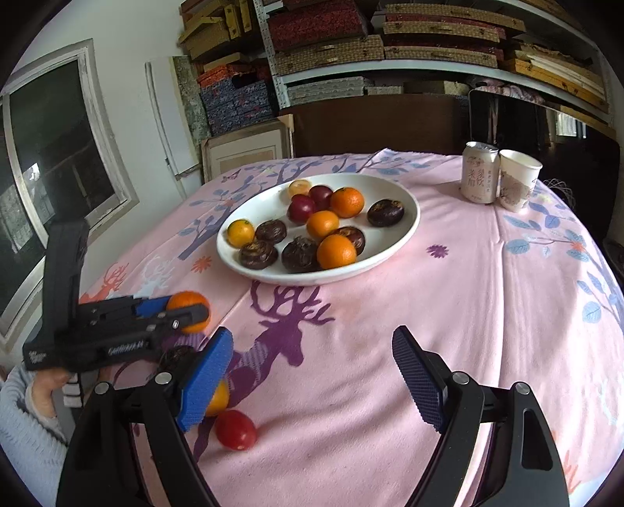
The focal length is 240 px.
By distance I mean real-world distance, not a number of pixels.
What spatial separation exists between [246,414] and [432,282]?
20.2cm

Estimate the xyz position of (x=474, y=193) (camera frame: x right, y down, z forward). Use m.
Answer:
(0.249, -0.113, 0.300)

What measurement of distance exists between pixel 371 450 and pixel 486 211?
34.2 centimetres

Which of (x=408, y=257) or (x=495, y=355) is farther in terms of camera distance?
(x=408, y=257)

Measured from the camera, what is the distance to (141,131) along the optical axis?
940 mm

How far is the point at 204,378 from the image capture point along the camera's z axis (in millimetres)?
81

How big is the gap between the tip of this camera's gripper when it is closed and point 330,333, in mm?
71

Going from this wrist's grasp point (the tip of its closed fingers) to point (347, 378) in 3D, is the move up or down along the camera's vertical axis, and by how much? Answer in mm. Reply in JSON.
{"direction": "down", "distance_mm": 46}

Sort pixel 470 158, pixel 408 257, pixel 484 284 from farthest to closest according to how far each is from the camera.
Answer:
1. pixel 470 158
2. pixel 408 257
3. pixel 484 284

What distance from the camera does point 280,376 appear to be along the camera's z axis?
173 millimetres

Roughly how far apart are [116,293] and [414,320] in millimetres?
433

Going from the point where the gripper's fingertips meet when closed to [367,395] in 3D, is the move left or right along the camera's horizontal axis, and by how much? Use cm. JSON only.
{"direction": "right", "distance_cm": 3.7}

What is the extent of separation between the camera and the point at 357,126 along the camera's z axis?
3.236 ft

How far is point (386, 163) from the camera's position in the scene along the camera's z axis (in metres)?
0.469

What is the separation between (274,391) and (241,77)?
5.502 ft

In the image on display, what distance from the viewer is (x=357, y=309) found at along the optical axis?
210 millimetres

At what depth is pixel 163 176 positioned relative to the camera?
1168 mm

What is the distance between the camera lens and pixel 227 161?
4.180 ft

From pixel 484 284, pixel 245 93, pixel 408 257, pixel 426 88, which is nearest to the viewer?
pixel 484 284

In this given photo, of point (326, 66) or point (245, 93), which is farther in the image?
point (245, 93)

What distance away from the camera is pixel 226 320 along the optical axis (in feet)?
0.749

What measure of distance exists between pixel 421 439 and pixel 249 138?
4.592ft

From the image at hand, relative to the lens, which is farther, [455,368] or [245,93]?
[245,93]

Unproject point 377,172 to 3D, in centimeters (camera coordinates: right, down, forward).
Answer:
(12.5, -18.2, 43.3)

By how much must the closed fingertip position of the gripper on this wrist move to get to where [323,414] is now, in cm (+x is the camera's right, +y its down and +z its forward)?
(0.6, 6.6, 1.4)

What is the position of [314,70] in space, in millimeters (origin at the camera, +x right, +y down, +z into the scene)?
(4, -945, 875)

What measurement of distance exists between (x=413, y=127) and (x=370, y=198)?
840mm
